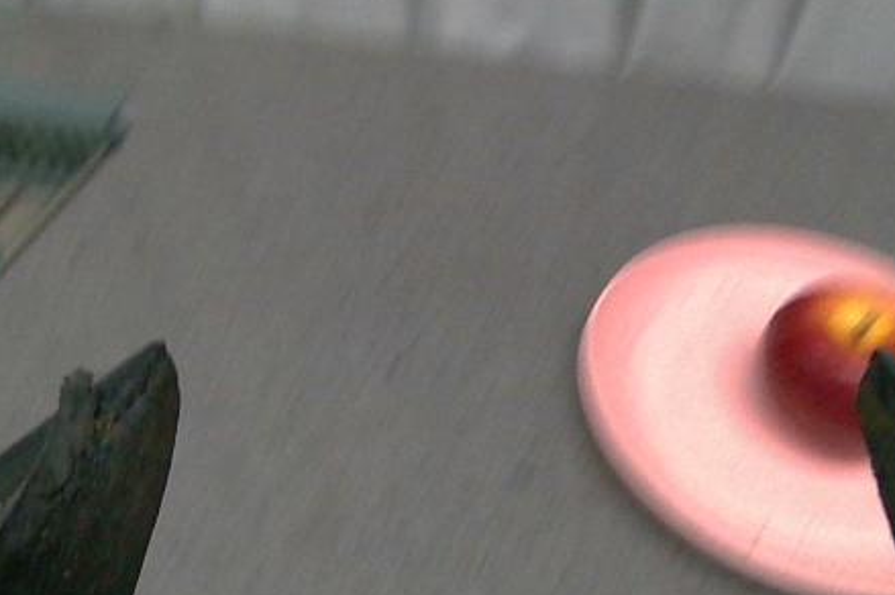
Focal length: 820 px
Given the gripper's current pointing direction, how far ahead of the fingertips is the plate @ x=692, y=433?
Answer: 0.225 m
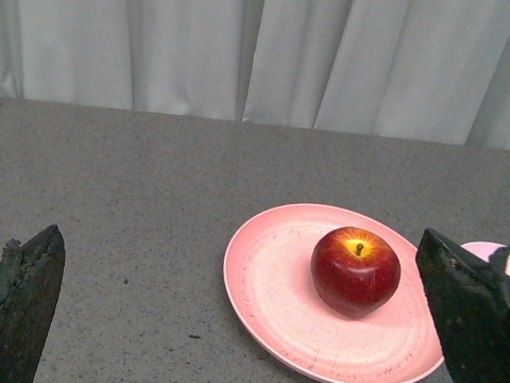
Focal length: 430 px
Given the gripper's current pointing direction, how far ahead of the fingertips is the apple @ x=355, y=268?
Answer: 0.206 m
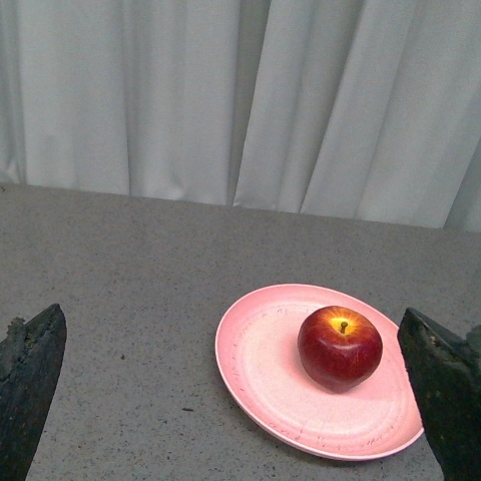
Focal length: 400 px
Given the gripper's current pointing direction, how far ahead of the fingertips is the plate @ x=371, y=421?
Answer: 0.172 m
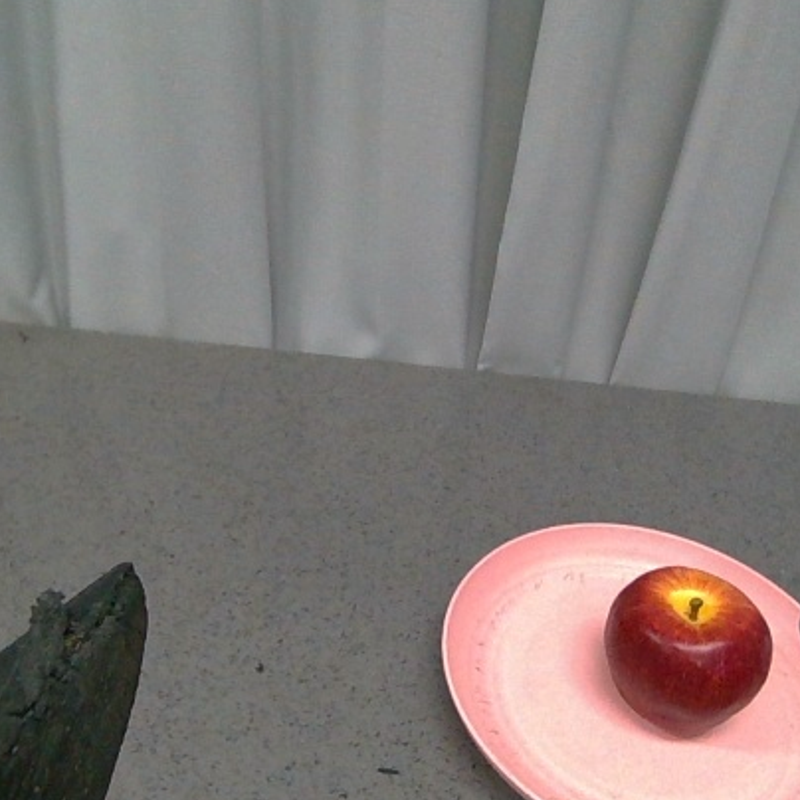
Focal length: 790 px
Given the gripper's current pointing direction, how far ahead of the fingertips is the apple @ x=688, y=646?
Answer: 0.205 m
